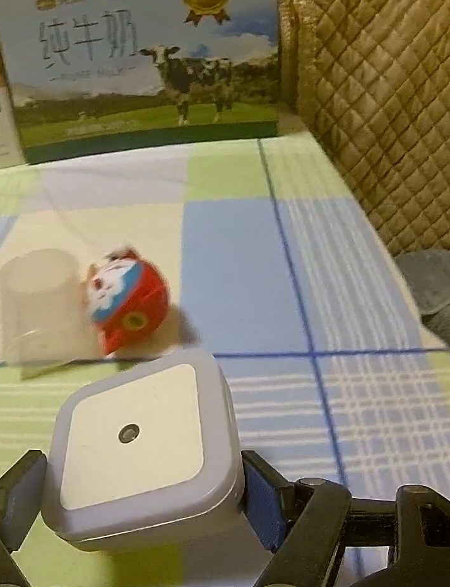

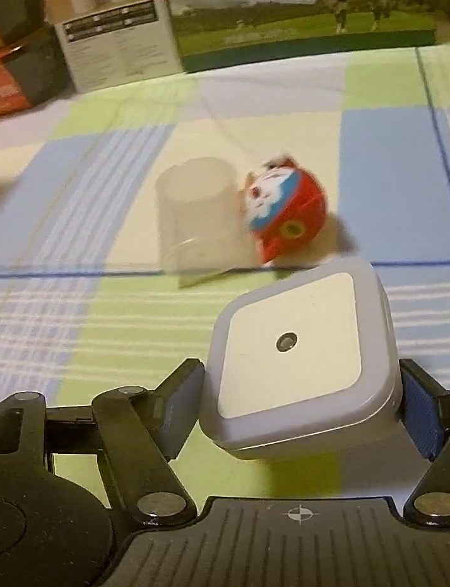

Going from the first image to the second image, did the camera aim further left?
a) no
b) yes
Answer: b) yes
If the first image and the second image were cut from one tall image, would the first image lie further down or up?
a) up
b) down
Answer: a) up
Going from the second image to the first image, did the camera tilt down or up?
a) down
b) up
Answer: b) up
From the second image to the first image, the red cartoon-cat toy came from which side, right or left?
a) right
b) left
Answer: a) right
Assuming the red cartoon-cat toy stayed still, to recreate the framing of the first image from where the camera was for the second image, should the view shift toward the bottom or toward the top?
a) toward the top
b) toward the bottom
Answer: a) toward the top
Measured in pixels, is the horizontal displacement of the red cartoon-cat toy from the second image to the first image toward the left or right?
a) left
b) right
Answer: a) left
